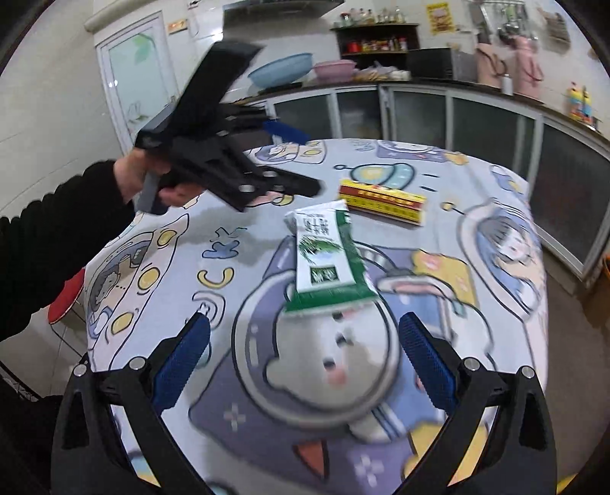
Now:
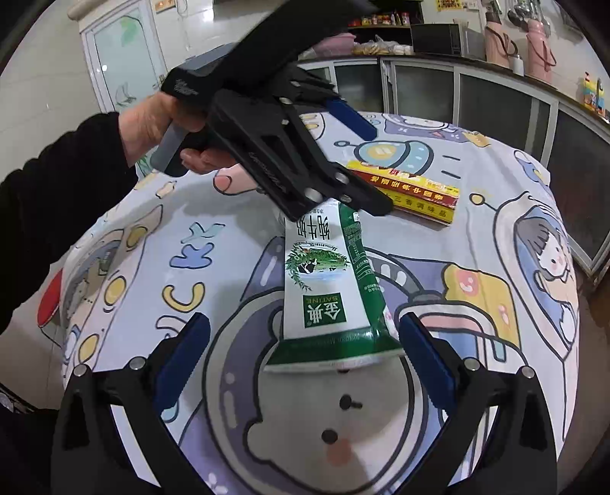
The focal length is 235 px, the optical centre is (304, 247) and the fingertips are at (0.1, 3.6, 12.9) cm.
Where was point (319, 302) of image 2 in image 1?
[321, 271]
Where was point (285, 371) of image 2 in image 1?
[297, 315]
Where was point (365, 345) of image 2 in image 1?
[353, 295]
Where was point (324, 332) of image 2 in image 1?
[324, 287]
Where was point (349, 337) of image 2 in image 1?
[341, 291]
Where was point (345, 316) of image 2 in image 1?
[339, 279]
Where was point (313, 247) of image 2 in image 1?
[317, 239]
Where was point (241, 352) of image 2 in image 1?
[263, 310]
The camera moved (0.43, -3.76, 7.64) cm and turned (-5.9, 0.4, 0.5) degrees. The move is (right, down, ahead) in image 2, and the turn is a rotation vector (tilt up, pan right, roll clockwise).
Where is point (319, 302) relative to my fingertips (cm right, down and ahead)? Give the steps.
Same point in image 1: (321, 271)
Lens distortion: small
Corrected for the turn = (321, 271) rotated by (5.9, -0.4, -0.5) degrees = (319, 247)
Shift in y = 247 - 302 = -55 px
Pixels from centre = 247 - 247 = 0 px
Depth = (focal length × move down - pixels from centre × move ahead) / shift = (235 × (-3.76) - 0 × 7.64) / (-55) = (-883.6 - 0) / (-55) = -883.6 / (-55) = 16.1 cm
Right of the camera = (x - centre x) × depth / focal length = (319 - 304) × 16.1 / 235 = 1.0 cm
Down from the camera = (y - centre y) × depth / focal length = (302 - 247) × 16.1 / 235 = 3.8 cm
From the fingertips = (right, down, depth) - fingertips = (1.0, 3.8, 16.1) - (0.1, 3.6, 12.9) = (0.9, 0.2, 3.2) cm
Between the fingers? no
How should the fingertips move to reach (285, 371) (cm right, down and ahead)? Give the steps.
Same point in image 1: (297, 315)
Lens distortion: too large to triangulate
Depth ≈ 13.5 cm
Right of the camera ≈ -1.2 cm
Down from the camera ≈ 7.9 cm
From the fingertips = (right, down, depth) - fingertips = (-1.2, 7.9, 13.5) - (0.1, 3.6, 12.9) = (-1.3, 4.3, 0.6) cm
Between the fingers? no
